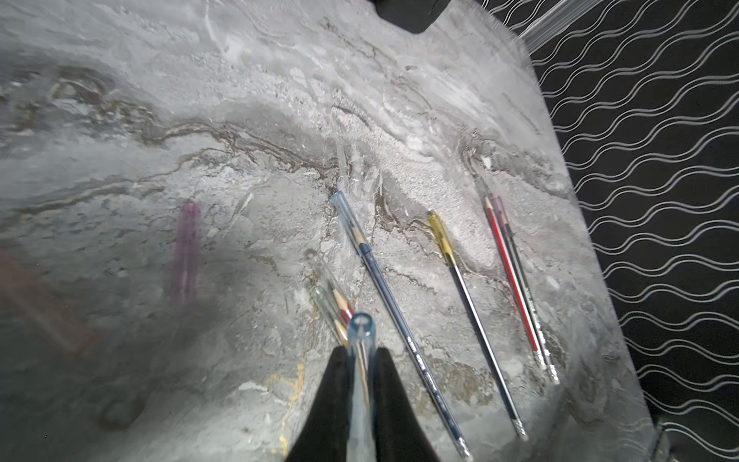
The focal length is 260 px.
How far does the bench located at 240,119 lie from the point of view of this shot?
Around 6.5in.

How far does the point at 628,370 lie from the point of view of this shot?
Around 16.0in.

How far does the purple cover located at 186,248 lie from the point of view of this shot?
Around 5.1in.

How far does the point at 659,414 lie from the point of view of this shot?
Around 17.1in.

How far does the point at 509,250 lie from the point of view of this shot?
Around 11.7in.

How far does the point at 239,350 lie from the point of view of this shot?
Around 5.2in.

